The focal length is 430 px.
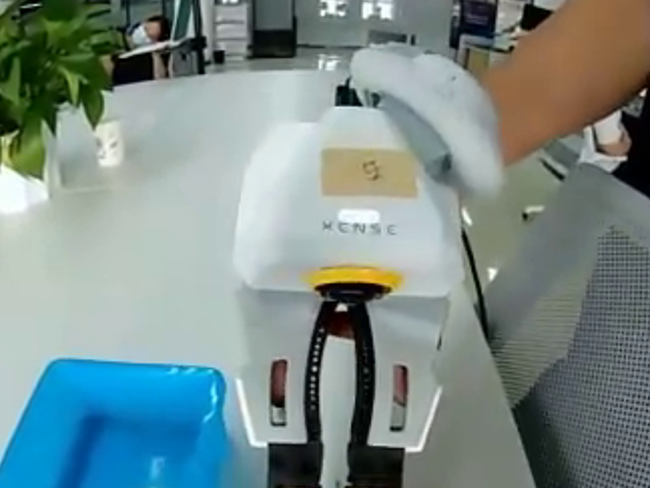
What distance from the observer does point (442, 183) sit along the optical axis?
123 mm

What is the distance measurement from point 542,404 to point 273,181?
282 mm

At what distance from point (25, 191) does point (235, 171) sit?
1.120 ft

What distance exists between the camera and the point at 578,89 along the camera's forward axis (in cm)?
22.0

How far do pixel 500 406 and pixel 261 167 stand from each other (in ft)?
0.789

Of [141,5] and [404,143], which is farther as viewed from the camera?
[141,5]

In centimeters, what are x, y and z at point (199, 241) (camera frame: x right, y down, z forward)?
(-13.6, -0.4, 44.6)

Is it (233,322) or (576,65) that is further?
(233,322)

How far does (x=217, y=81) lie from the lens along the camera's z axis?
1.435 metres

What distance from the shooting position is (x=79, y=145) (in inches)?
32.00

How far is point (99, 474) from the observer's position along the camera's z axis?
0.206 m

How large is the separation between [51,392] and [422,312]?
0.222 m

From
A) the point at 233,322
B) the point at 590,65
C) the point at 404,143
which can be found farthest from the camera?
the point at 233,322

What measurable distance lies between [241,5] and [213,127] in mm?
5535

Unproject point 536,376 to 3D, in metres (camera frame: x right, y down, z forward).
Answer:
(0.173, 0.103, 0.300)

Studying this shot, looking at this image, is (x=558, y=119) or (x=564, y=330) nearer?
(x=558, y=119)

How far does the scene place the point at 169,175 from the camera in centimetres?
61.8

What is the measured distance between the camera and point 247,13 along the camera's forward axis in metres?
5.321

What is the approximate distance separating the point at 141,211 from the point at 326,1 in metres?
5.849

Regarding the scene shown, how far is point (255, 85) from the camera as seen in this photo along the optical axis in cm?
130.1

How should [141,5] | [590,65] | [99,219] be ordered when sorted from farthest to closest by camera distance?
[141,5] > [99,219] > [590,65]

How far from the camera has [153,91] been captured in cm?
133.9

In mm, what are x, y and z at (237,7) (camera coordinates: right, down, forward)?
(-1227, -3411, 5275)
